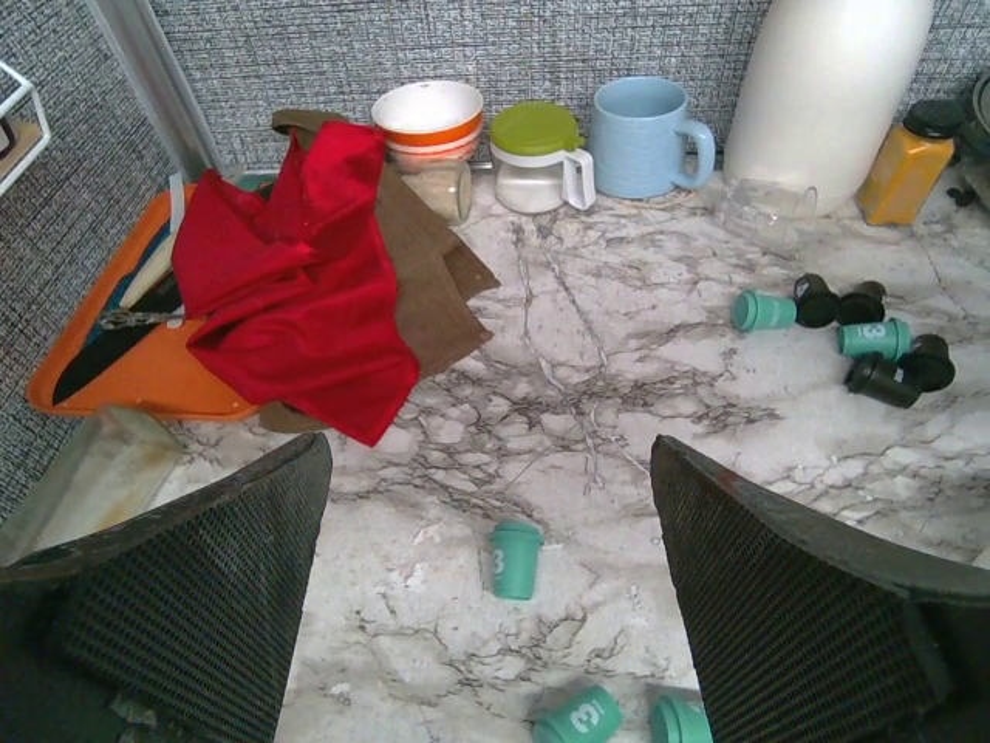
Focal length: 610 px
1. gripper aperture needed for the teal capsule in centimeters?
3.0 cm, roughly.
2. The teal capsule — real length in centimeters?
I'd guess 4.7 cm.
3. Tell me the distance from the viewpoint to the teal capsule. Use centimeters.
Depth: 37.4 cm.
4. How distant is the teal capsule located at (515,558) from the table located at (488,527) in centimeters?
Approximately 4.9 cm.
